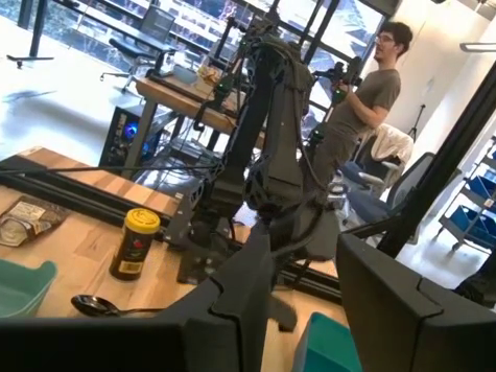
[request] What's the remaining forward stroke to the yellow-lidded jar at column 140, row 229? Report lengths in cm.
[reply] The yellow-lidded jar at column 140, row 229 is 34.8 centimeters ahead.
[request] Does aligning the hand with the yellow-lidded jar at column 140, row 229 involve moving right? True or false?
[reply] false
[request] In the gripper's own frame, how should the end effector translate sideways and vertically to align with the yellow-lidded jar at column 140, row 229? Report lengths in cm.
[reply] You'd move 21.3 centimeters to the left and 16.5 centimeters down.
